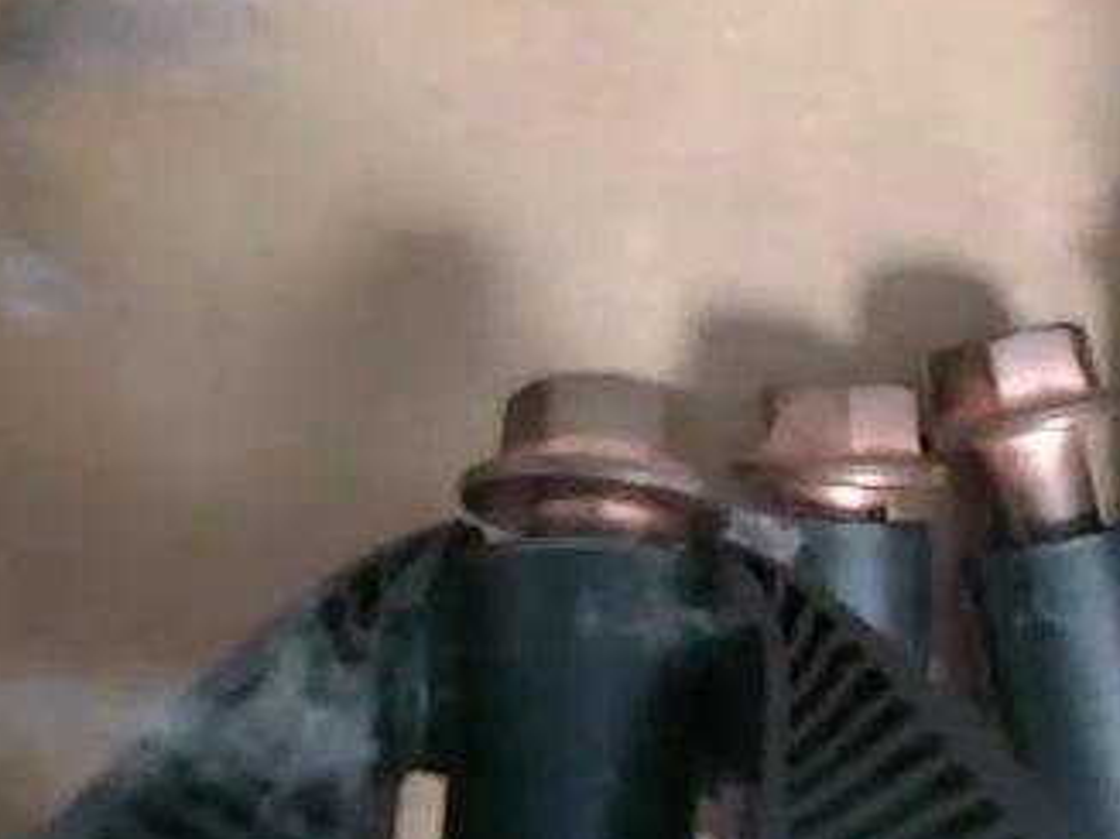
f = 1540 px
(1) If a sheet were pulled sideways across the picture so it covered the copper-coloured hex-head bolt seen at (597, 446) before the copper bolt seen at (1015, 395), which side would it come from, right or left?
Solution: left
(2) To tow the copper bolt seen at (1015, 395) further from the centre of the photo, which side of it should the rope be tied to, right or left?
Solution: right
